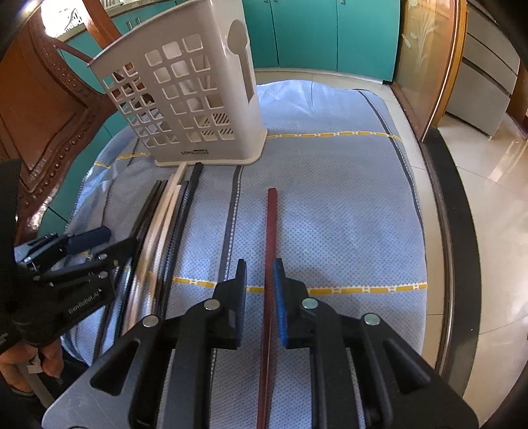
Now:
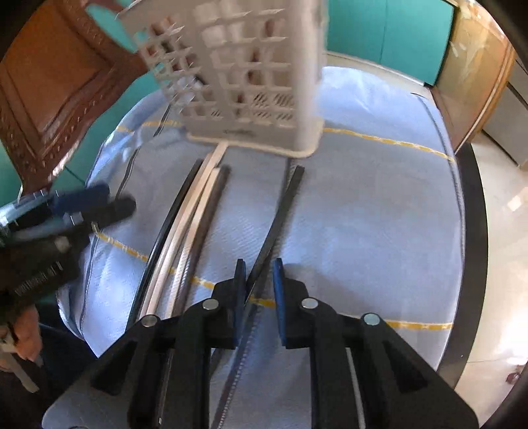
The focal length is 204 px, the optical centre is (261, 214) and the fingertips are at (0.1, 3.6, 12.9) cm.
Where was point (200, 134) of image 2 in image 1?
[165, 159]
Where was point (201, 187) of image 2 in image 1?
[167, 202]
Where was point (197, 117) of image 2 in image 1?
[160, 145]
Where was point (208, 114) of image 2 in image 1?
[167, 141]
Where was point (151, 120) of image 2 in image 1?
[124, 153]
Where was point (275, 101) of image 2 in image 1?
[214, 120]
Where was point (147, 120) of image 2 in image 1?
[120, 154]
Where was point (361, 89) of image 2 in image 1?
[301, 95]
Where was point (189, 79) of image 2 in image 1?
[148, 113]
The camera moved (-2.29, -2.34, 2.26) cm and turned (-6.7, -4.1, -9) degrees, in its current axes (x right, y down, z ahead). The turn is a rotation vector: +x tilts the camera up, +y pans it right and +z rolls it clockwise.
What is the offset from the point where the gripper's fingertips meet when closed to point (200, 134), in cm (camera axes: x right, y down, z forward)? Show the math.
In image 1: (165, 159)
Lens distortion: too large to triangulate
Depth ≈ 18.1 cm
Right of the camera ≈ -5.9 cm
Down from the camera ≈ -7.8 cm
From the fingertips = (right, down, depth) - fingertips = (-5.9, -7.8, 18.1) - (0.1, 3.6, 12.9) = (-6.0, -11.4, 5.2) cm
Between the fingers? no
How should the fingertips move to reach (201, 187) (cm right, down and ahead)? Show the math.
In image 1: (167, 202)
Lens distortion: small
With the camera's turn undone = (167, 202) rotated by (6.7, 4.1, 9) degrees = (187, 165)
Shift in y = 165 - 187 = -22 px
Pixels from centre = 165 - 214 = -49 px
Depth = (focal length × move down - pixels from centre × move ahead) / shift = (204 × (-2.34) - (-49) × 2.26) / (-22) = (-477.36 - (-110.74)) / (-22) = -366.62 / (-22) = 16.7 cm
Right of the camera ≈ -5.1 cm
Down from the camera ≈ -2.3 cm
From the fingertips = (right, down, depth) - fingertips = (-5.1, -2.3, 16.7) - (0.1, 3.6, 12.9) = (-5.2, -5.9, 3.8) cm
Between the fingers? no
